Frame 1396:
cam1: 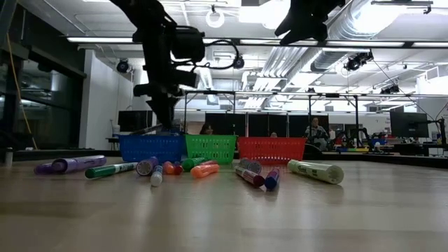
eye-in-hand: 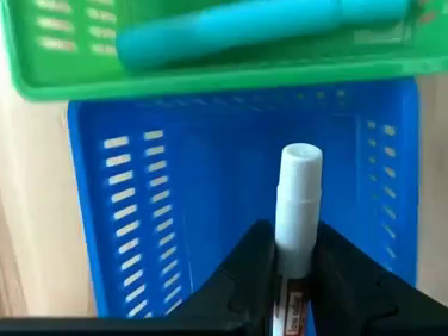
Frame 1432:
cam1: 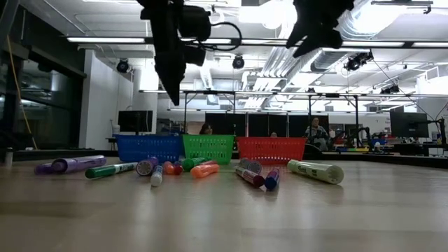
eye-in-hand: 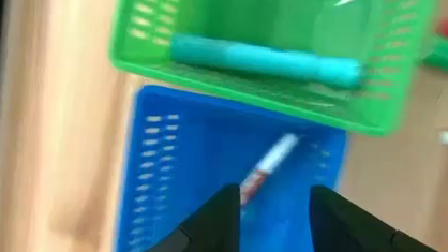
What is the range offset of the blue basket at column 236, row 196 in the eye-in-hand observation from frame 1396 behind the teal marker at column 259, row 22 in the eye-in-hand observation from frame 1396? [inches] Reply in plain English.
The blue basket at column 236, row 196 in the eye-in-hand observation from frame 1396 is farther from the camera than the teal marker at column 259, row 22 in the eye-in-hand observation from frame 1396 by 1.4 in.
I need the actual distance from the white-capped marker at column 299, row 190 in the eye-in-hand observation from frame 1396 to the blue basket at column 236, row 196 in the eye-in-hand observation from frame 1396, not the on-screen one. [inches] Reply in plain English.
A straight line from the white-capped marker at column 299, row 190 in the eye-in-hand observation from frame 1396 to the blue basket at column 236, row 196 in the eye-in-hand observation from frame 1396 would be 4.1 in long.
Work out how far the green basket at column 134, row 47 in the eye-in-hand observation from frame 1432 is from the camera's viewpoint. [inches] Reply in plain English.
The depth of the green basket at column 134, row 47 in the eye-in-hand observation from frame 1432 is 7.9 in.
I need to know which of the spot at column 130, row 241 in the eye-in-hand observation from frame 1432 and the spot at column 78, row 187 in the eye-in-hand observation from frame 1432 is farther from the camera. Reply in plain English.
Comparing the spot at column 130, row 241 in the eye-in-hand observation from frame 1432 with the spot at column 78, row 187 in the eye-in-hand observation from frame 1432, the object at greater depth is the spot at column 78, row 187 in the eye-in-hand observation from frame 1432.
